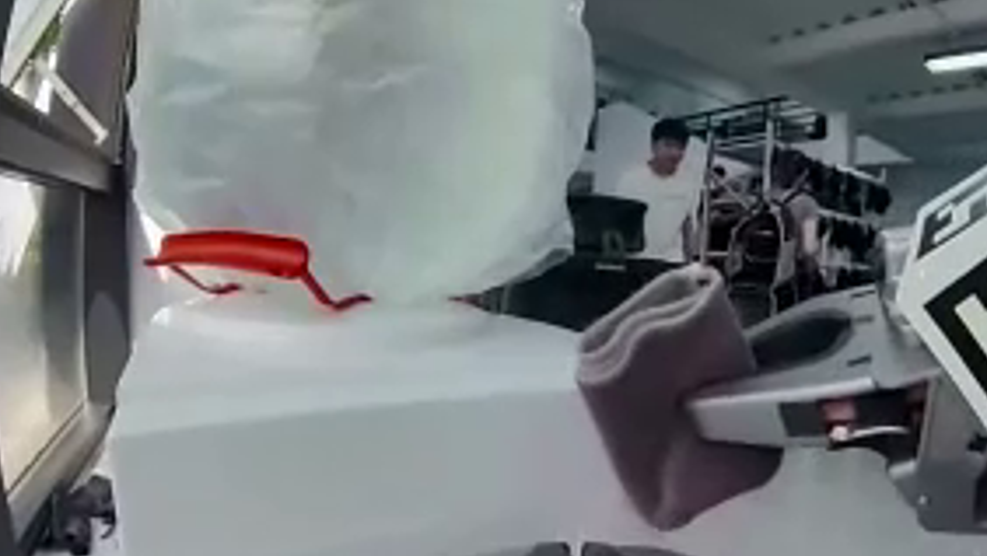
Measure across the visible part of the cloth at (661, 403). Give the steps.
Physical size ~ 8.2 cm
Edge pixels: (596, 432), (750, 366)
Size in pixels = sqrt((750 - 596)**2 + (432 - 366)**2) = 168 px
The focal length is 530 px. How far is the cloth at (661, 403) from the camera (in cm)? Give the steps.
Distance from the camera = focal length * physical size / size in pixels = 530 * 8.2 / 168 = 25.9 cm
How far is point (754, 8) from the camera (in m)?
3.458
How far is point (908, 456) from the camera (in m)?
0.197
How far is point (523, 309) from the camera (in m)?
1.584
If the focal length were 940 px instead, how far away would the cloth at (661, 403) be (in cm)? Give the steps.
Distance from the camera = focal length * physical size / size in pixels = 940 * 8.2 / 168 = 45.9 cm
